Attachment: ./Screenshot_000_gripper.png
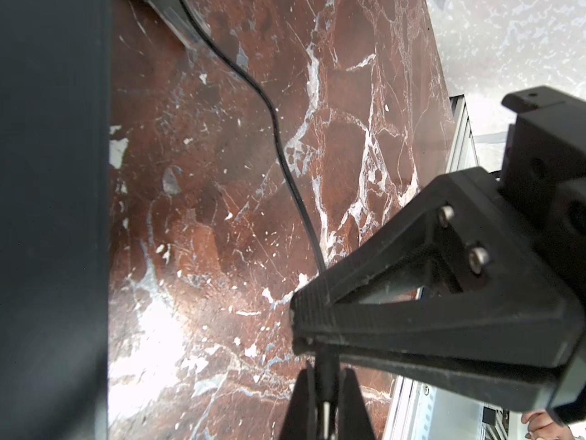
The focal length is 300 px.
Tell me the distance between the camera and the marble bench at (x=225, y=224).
0.157 m
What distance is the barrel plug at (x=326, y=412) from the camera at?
0.084 m
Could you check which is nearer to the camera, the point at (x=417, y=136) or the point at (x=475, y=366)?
The point at (x=475, y=366)
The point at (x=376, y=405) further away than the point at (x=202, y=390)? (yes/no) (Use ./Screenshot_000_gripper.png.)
Yes
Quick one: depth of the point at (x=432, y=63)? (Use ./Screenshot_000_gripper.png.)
0.388 m
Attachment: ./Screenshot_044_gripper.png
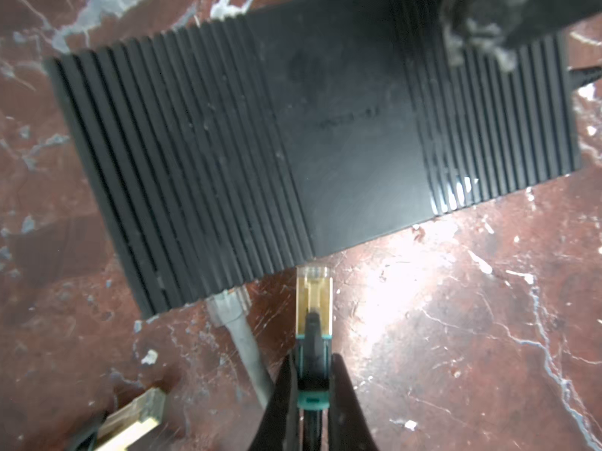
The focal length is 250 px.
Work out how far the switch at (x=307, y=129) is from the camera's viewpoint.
0.070 m
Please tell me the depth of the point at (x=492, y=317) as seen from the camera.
0.109 m
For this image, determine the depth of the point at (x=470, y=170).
0.073 m
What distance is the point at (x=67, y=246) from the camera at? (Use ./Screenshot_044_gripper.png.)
0.096 m
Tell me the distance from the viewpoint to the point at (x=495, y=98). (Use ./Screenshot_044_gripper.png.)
0.072 m
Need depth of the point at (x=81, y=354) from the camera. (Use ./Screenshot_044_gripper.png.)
0.100 m
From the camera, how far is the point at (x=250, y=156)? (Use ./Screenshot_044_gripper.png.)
0.070 m
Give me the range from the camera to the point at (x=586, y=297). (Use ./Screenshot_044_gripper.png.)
0.111 m
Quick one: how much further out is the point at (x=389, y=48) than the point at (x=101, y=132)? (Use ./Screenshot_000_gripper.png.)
0.197 m
